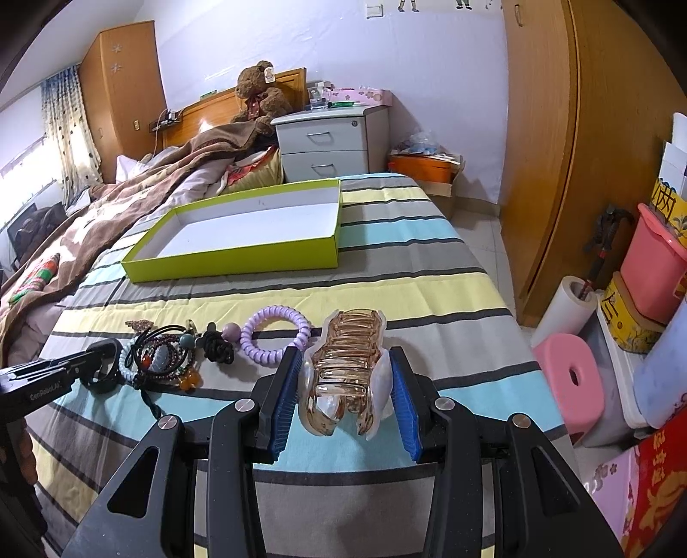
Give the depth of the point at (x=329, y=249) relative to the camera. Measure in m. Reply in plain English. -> The point at (x=329, y=249) sits 0.229 m from the camera.
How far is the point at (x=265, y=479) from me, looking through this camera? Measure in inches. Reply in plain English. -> The estimated depth of the point at (x=265, y=479) from the camera is 4.4 in.
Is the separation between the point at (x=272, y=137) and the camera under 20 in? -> no
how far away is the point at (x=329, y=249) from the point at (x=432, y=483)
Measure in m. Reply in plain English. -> The distance of the point at (x=432, y=483) from the point at (x=329, y=249) is about 0.194 m.
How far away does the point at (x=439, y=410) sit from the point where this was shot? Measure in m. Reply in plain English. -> Measured from the camera, the point at (x=439, y=410) is 0.070 m away.
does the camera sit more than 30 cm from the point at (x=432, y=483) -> no
